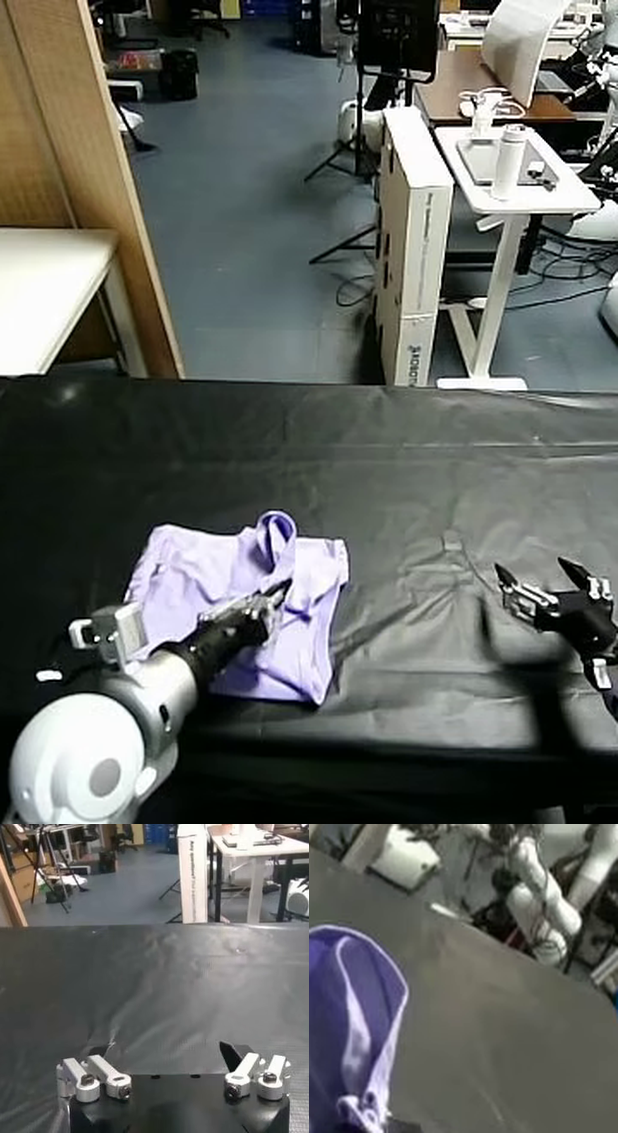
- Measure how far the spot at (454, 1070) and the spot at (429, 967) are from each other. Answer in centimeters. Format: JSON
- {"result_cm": 14.4}
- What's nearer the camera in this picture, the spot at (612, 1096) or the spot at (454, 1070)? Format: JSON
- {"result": "spot at (454, 1070)"}
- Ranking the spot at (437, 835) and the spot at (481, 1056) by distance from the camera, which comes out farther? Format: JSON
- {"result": "spot at (437, 835)"}
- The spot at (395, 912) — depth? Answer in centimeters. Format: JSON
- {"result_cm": 62.0}
